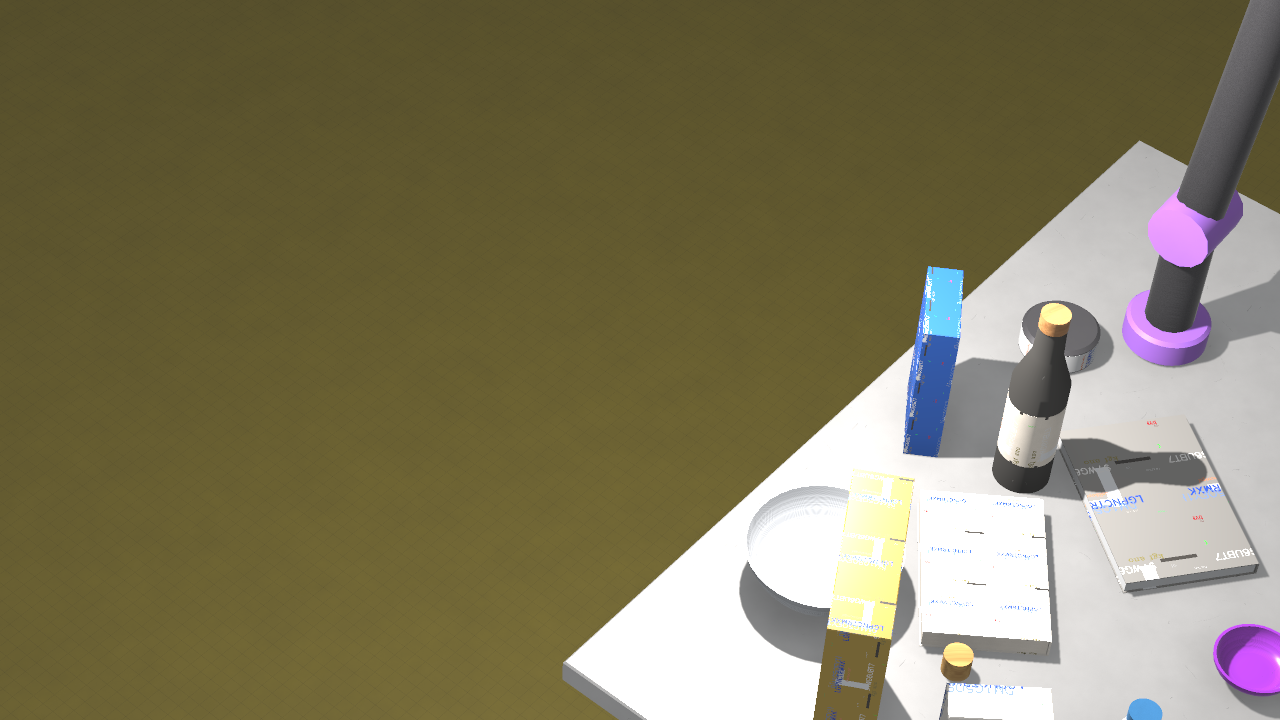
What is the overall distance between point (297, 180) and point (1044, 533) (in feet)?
6.110

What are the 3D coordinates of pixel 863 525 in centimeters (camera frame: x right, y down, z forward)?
(19.4, 14.4, 221.2)

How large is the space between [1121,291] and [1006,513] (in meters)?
0.392

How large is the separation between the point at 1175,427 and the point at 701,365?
4.107 feet

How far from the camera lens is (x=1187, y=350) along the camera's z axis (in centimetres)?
274.0

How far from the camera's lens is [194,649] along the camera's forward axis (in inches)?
134.57

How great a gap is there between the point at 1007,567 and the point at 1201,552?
7.99 inches

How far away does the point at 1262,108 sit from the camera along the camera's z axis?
98.91 inches

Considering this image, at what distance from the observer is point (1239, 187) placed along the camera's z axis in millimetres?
4169

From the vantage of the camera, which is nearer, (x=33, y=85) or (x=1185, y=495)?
(x=1185, y=495)

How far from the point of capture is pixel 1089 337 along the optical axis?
273.4 cm

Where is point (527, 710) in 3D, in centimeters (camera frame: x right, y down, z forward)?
(-14.9, 46.5, 337.1)

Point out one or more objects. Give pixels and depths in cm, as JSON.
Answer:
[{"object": "book", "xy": [983, 573], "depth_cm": 251.3}, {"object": "box", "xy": [933, 361], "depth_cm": 255.0}]

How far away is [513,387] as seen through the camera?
12.411 feet

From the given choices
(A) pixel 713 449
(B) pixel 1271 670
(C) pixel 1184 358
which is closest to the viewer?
(B) pixel 1271 670

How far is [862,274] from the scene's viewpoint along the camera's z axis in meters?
3.986

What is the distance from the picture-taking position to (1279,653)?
2.475m

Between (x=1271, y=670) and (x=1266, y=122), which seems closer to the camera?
(x=1271, y=670)
